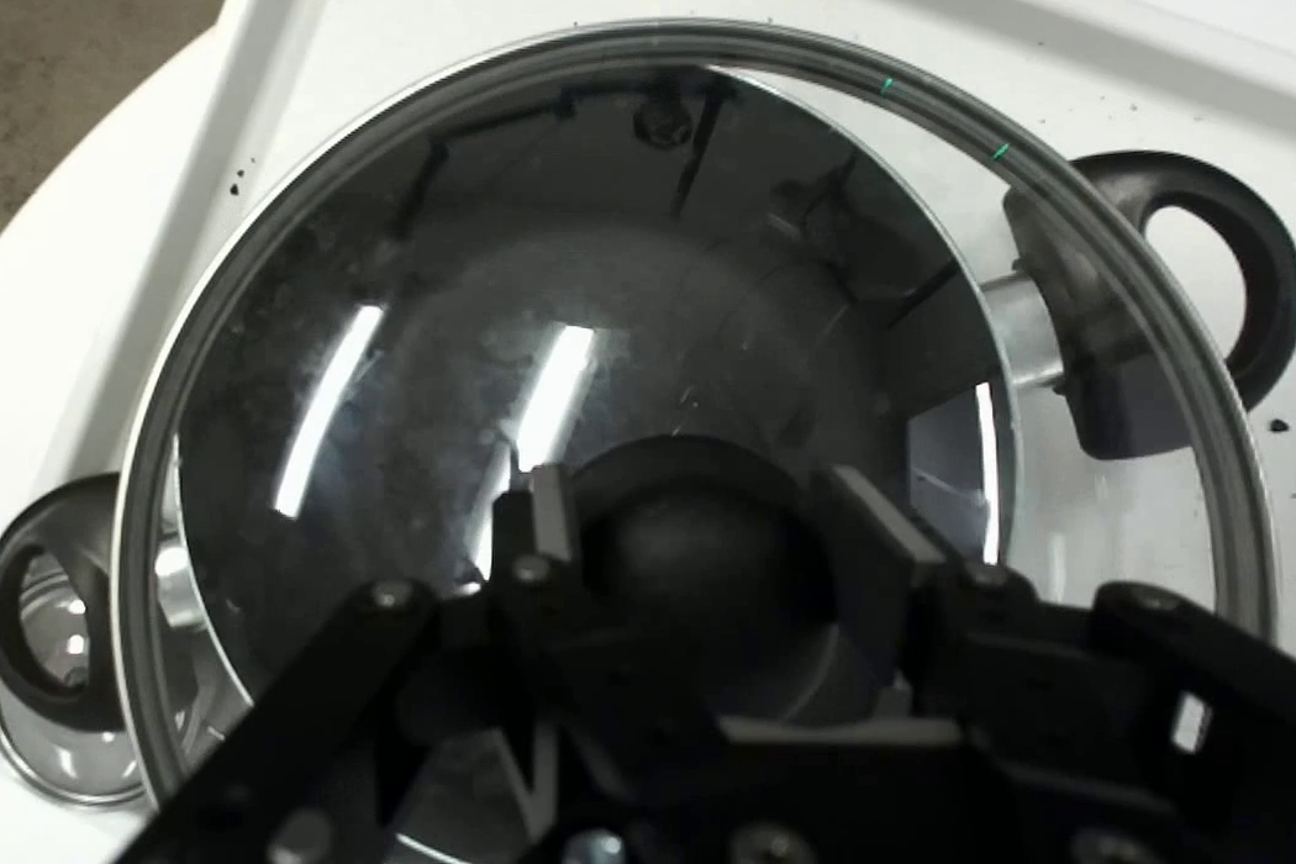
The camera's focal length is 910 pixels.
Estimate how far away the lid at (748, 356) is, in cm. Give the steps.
True span: about 23.5 cm
Endpoints: (133, 449), (1177, 292)
Span in the image = sqrt((1177 - 133)^2 + (449 - 292)^2) = 1056 px
Distance from the camera = focal length * true span / span in the image = 910 * 23.5 / 1056 = 20.3 cm
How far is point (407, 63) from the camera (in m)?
0.378
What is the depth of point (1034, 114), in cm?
33.8
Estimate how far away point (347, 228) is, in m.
0.219
